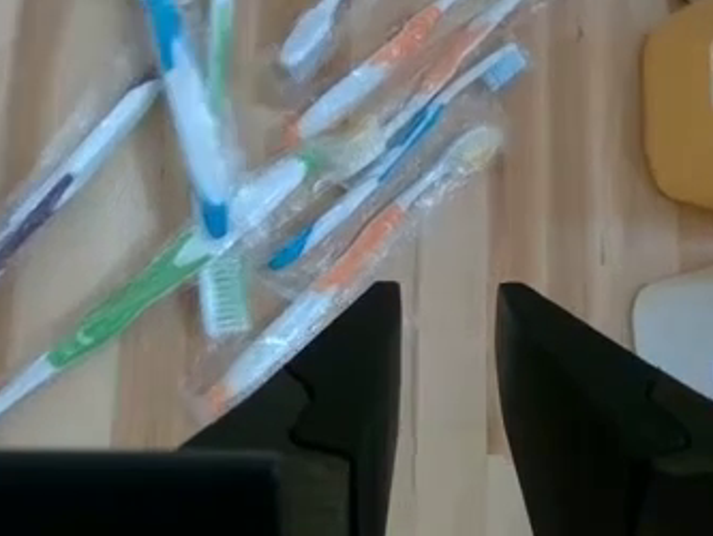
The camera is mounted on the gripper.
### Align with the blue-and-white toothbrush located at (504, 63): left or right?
right

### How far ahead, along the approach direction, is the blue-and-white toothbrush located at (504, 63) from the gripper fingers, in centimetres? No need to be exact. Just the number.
26

